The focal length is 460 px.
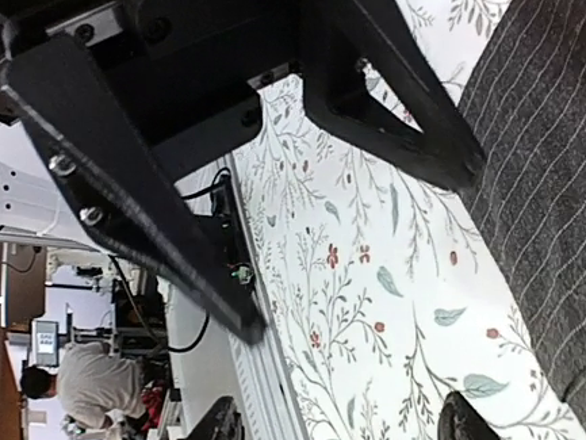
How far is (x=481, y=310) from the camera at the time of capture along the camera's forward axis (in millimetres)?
224

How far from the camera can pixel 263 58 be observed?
14.3 centimetres

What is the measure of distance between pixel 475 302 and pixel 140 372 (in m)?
2.996

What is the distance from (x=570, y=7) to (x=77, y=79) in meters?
0.160

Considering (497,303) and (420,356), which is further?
(420,356)

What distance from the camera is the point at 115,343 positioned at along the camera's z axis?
10.606 feet

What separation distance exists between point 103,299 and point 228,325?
410.9 cm

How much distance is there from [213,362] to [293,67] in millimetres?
595

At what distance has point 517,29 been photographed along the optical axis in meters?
0.168

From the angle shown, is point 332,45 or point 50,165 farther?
point 332,45

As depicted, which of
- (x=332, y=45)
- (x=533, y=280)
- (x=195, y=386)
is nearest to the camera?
(x=332, y=45)

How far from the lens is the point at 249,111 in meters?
0.150

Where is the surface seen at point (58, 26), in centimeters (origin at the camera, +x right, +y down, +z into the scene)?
(-6.3, -4.9, 10.4)

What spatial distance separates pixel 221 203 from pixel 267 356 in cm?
23.2

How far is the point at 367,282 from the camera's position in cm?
32.4

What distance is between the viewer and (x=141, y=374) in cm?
283.4

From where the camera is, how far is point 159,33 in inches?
4.31

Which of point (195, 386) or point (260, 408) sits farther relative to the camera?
point (195, 386)

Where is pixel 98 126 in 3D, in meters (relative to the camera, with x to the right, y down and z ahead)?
(-0.039, -0.018, 0.085)

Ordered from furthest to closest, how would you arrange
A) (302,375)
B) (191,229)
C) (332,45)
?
(302,375) → (332,45) → (191,229)

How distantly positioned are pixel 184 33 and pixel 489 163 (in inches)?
5.42

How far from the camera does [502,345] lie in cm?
20.9

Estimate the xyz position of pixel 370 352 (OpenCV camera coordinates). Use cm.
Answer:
(5.3, 9.4, 31.5)
